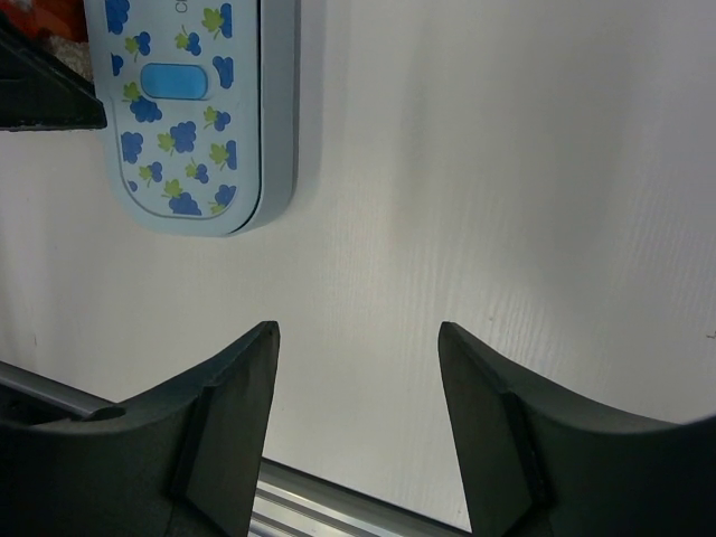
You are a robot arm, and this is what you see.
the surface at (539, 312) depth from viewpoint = 0.265 meters
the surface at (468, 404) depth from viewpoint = 0.111 meters
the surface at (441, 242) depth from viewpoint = 0.276 meters
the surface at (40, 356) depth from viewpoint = 0.464 meters
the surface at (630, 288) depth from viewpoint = 0.243 meters
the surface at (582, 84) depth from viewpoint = 0.227 meters
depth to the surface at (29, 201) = 0.406 meters
